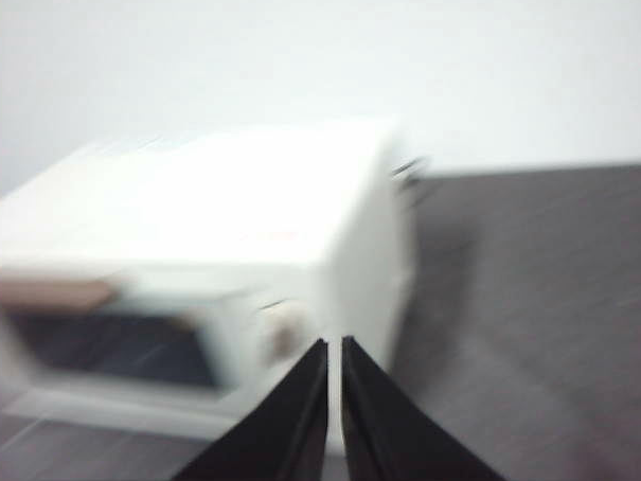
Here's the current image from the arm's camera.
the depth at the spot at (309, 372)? ~10.0 centimetres
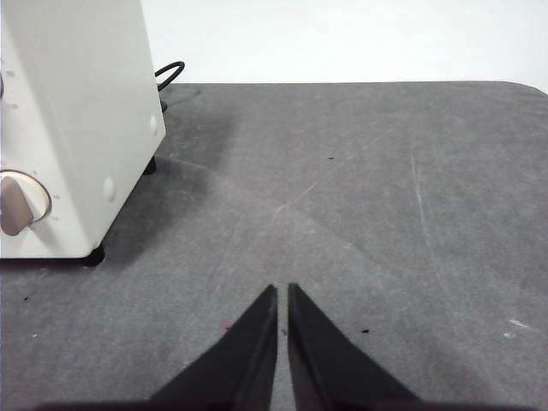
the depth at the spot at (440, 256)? ~30.6 centimetres
